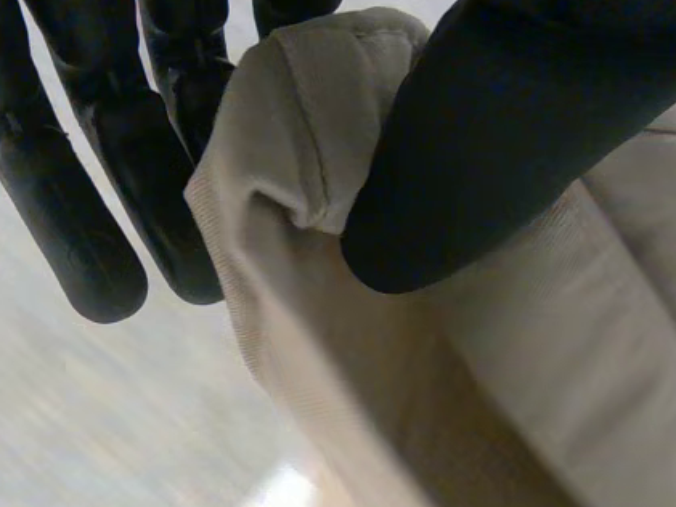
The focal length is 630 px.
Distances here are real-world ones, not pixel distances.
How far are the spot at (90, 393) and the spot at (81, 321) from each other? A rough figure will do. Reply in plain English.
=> The distance separating the spot at (90, 393) and the spot at (81, 321) is roughly 7 cm.
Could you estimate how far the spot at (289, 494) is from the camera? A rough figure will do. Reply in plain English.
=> From the lens, the spot at (289, 494) is about 58 cm away.
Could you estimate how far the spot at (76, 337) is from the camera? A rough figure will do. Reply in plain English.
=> From the look of it, the spot at (76, 337) is 58 cm from the camera.
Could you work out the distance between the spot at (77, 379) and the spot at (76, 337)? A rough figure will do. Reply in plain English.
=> The spot at (77, 379) and the spot at (76, 337) sit about 4 cm from each other.
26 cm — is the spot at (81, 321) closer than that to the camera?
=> no
